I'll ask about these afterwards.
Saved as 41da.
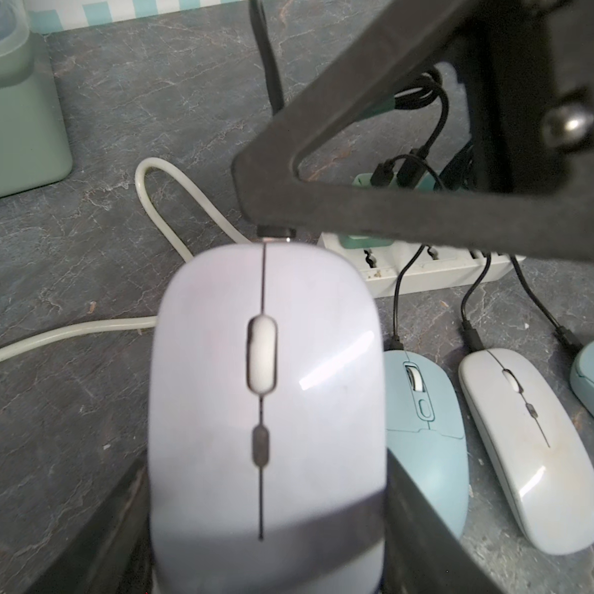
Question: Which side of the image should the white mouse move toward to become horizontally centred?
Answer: Left.

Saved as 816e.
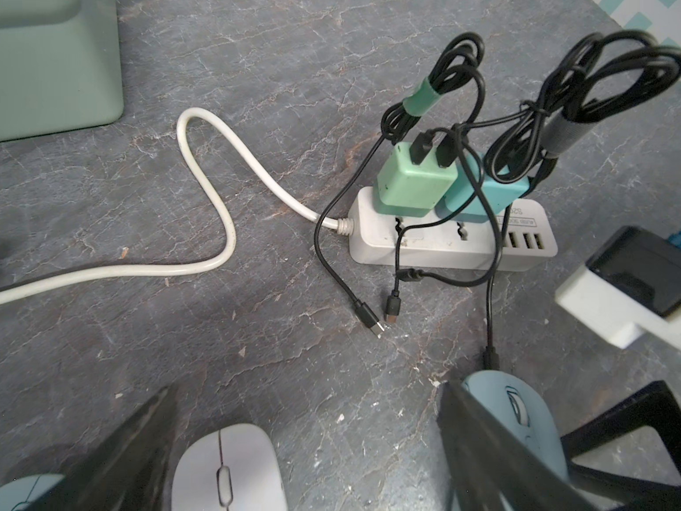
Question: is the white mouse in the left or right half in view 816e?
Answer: Left.

